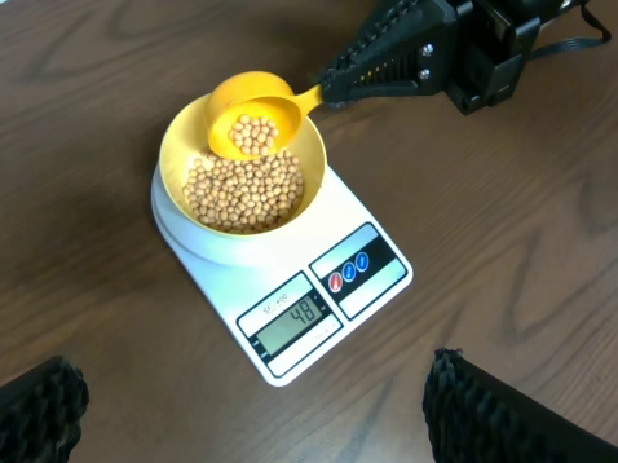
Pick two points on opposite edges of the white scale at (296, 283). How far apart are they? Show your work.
True size ≈ 15.1 cm
Edge pixels: (202, 291), (344, 184)
Size in the image = √((344 − 202)² + (291 − 184)²) = 178 px
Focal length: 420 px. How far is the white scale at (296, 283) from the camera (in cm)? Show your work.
Depth = focal length × true size ÷ size in the image = 420 × 15.1 ÷ 178 = 35.6 cm
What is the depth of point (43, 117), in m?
0.398
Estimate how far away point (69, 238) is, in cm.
35.9
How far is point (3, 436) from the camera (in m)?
0.069
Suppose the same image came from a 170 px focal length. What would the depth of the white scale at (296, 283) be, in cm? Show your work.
Depth = focal length × true size ÷ size in the image = 170 × 15.1 ÷ 178 = 14.4 cm
